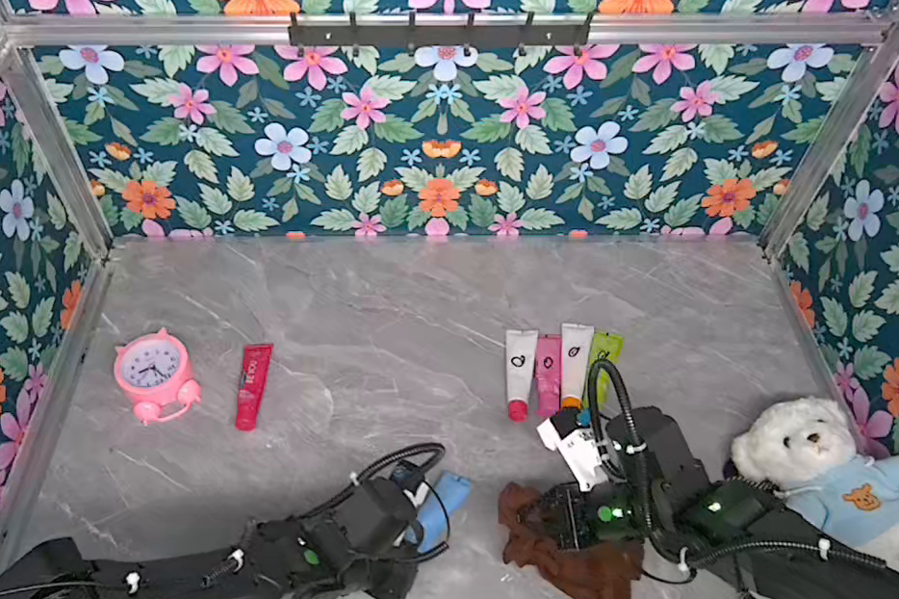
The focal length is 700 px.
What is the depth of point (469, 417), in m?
1.010
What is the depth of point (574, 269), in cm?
119.4
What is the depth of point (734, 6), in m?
0.936
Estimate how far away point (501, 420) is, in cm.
98.4
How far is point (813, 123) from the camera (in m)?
1.080
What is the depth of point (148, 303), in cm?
115.4
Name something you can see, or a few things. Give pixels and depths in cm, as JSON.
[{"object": "magenta toothpaste tube", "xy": [257, 360], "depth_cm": 105.5}, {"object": "metal hook rail", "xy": [353, 34], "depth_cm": 93.2}, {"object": "pink alarm clock", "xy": [154, 370], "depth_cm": 102.6}]
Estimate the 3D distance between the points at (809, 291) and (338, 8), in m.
0.881
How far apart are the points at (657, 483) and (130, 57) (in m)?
0.868
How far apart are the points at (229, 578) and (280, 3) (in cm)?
72.1
